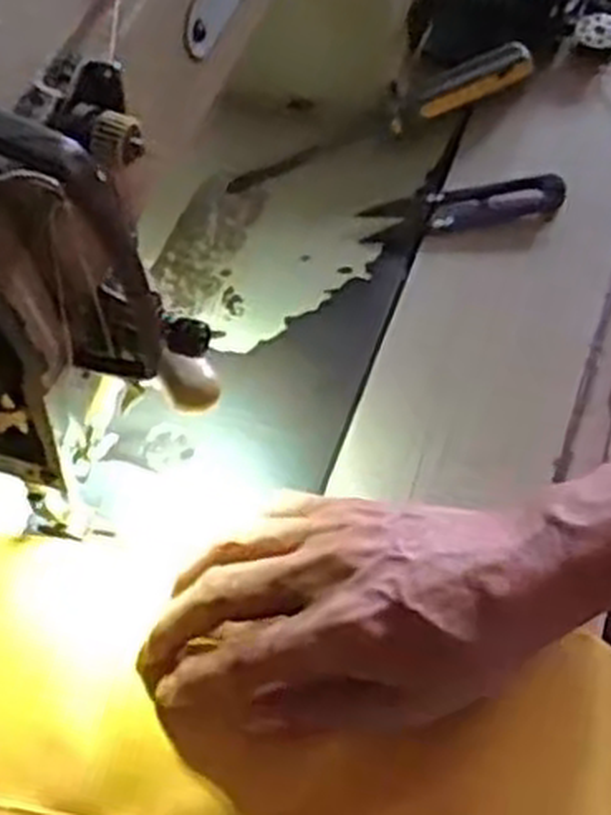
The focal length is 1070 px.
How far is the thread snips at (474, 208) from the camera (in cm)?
52.0
